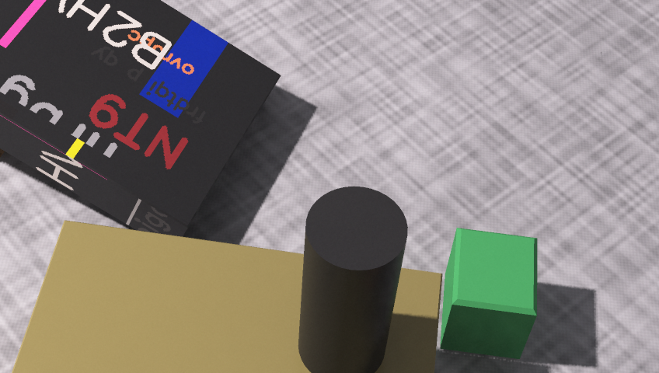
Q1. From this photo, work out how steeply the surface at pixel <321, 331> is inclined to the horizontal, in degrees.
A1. approx. 90 degrees

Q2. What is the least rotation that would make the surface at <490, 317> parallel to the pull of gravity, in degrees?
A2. approx. 0 degrees

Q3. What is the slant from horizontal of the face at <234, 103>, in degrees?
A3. approx. 20 degrees

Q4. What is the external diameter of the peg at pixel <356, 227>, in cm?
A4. approx. 2.3 centimeters

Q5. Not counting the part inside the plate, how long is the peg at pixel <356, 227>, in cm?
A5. approx. 5.4 centimeters

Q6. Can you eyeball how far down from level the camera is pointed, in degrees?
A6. approx. 53 degrees

